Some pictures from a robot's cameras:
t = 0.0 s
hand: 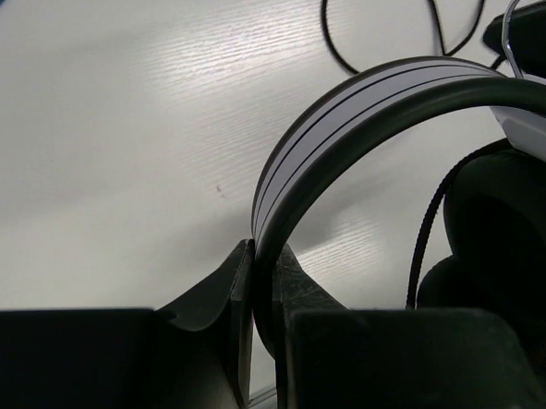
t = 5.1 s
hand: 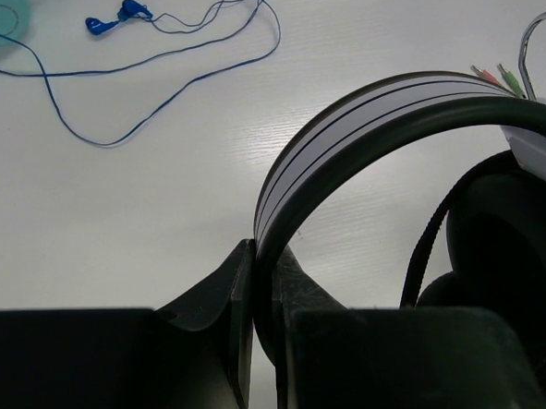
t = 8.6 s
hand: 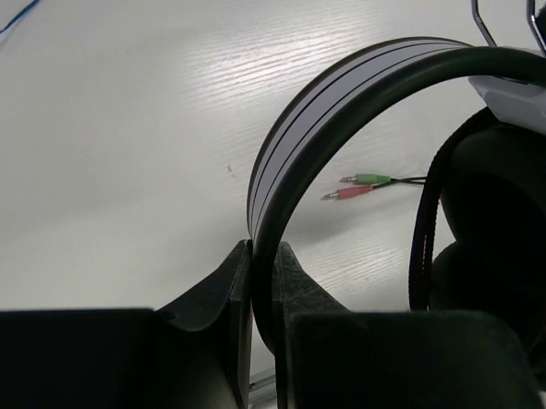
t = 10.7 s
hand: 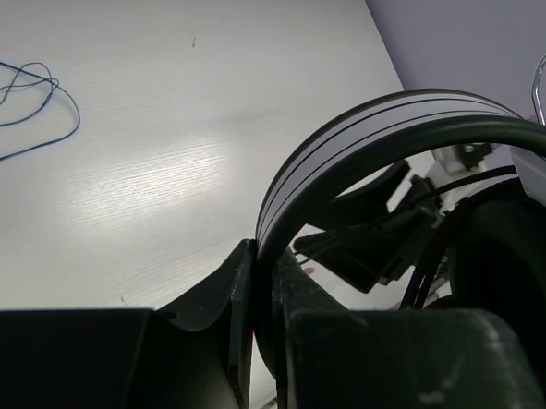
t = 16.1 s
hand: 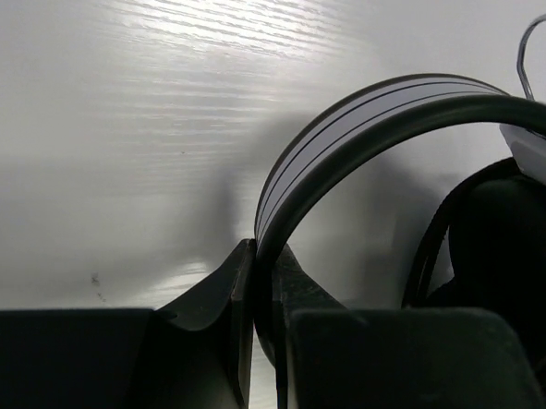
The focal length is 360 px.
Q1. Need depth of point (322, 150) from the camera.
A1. Approx. 0.115m

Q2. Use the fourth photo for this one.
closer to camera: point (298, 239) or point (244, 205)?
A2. Point (298, 239)

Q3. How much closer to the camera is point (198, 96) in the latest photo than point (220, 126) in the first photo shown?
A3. 0.160m

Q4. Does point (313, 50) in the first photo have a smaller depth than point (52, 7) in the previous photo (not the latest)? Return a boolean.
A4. True

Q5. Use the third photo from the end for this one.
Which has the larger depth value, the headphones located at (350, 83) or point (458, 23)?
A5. Point (458, 23)

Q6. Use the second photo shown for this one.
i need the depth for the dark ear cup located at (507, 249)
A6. Approx. 0.154m

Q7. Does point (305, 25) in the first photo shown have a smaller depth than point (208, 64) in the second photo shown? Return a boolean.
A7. True

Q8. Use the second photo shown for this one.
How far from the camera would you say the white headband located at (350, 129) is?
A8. Approx. 0.111m

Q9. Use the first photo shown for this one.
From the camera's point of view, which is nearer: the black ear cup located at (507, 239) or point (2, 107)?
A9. The black ear cup located at (507, 239)

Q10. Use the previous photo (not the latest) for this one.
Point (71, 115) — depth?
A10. Approx. 0.439m

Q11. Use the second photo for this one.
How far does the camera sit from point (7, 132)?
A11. Approx. 0.368m

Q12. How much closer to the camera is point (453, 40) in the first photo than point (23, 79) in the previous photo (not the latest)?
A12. 0.065m

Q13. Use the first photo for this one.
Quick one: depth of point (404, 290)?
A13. Approx. 0.372m

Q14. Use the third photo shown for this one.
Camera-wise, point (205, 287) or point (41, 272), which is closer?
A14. Point (205, 287)

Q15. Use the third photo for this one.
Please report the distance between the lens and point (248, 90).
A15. Approx. 0.323m

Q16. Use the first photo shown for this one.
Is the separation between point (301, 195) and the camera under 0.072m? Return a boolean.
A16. False

